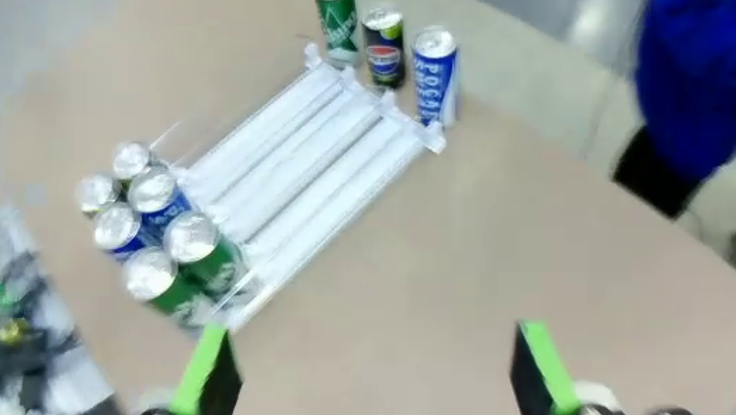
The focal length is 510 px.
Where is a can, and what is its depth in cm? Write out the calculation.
Position in the image: (436, 69)
Endpoints: (415, 76), (457, 75)
Size in pixels = √((457 - 415)² + (76 - 75)²) = 42 px
Physical size ≈ 4.8 cm
Depth = focal length × physical size / size in pixels = 510 × 4.8 / 42 = 58.3 cm
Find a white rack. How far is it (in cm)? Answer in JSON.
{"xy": [290, 177], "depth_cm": 62.3}
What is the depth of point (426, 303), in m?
0.528
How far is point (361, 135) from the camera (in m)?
0.649
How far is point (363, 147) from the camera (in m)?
0.637
